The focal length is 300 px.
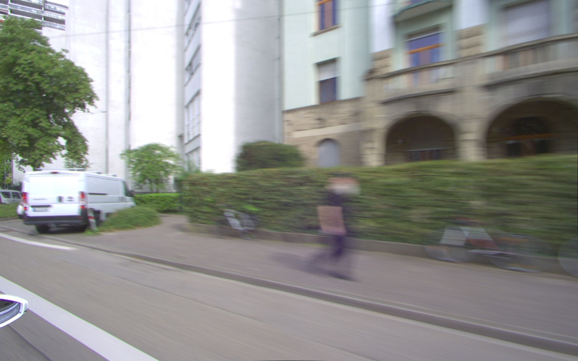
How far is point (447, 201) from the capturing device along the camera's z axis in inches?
234

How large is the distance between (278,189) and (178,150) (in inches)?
773

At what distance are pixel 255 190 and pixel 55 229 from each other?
29.7 feet

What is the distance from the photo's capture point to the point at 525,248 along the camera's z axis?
5.25 meters

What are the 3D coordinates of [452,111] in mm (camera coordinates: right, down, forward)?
(5152, -2253, 9309)

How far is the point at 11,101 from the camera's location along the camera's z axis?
17538 mm

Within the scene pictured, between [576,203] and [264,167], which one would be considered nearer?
[576,203]

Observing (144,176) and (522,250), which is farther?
(144,176)

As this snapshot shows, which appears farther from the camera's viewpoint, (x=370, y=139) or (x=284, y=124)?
(x=284, y=124)

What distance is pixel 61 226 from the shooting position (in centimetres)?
1138

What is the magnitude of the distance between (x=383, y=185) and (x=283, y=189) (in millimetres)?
2750

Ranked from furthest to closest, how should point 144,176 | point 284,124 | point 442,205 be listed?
1. point 144,176
2. point 284,124
3. point 442,205

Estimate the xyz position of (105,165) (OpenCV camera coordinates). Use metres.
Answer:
(-20.88, -2.22, 33.62)

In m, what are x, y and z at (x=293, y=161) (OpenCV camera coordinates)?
(0.15, -0.82, 10.11)

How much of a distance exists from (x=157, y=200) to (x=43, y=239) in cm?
936

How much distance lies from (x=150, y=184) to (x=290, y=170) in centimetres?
1955

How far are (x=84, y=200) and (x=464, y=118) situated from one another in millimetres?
13188

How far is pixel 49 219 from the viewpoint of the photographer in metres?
10.5

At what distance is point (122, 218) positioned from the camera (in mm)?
11783

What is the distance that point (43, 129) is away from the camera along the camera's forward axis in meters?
18.6

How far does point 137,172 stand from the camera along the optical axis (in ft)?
65.9

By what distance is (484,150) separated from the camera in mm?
10076

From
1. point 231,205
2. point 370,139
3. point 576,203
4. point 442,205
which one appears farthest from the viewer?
point 370,139
